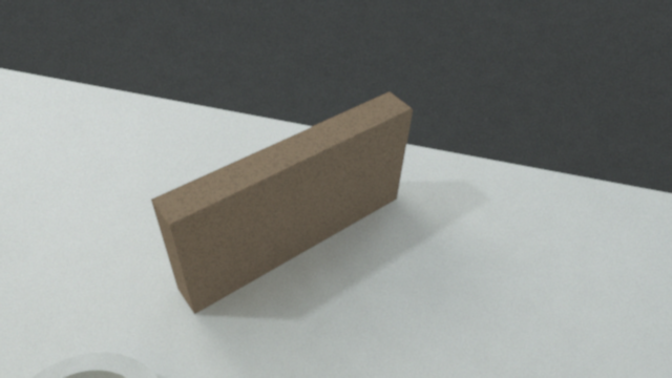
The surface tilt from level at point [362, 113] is 0°.
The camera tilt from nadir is 44°.
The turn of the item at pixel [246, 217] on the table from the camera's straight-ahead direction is 50°.
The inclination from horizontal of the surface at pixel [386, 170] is 90°.
